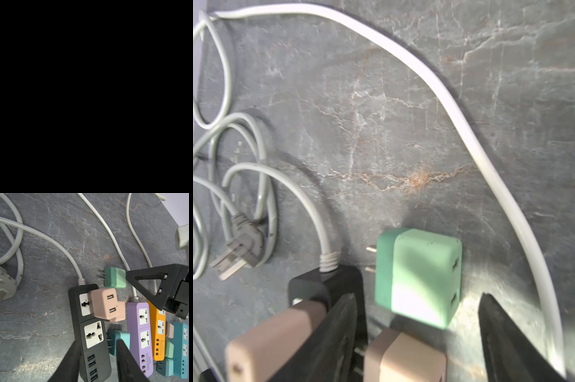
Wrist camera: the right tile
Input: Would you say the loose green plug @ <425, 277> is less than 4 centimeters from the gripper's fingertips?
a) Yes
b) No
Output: a)
